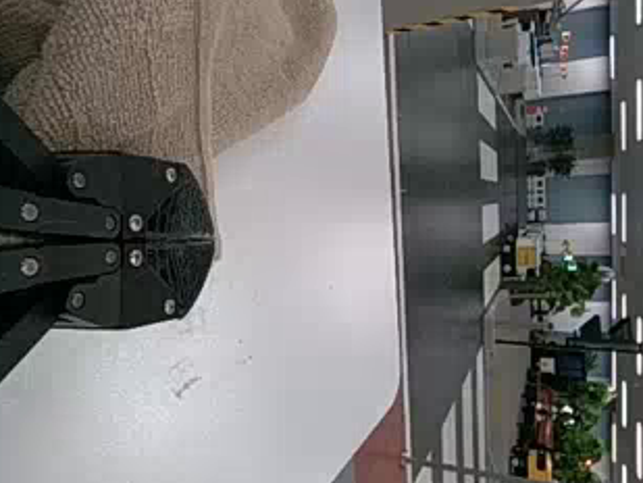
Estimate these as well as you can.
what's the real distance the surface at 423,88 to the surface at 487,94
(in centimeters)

385.9 cm

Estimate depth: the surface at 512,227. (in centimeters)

1015.3 cm

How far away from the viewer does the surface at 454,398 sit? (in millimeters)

4378 mm

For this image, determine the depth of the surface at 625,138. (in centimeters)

985.3 cm

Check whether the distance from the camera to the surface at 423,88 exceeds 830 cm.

No

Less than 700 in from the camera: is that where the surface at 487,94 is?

Yes

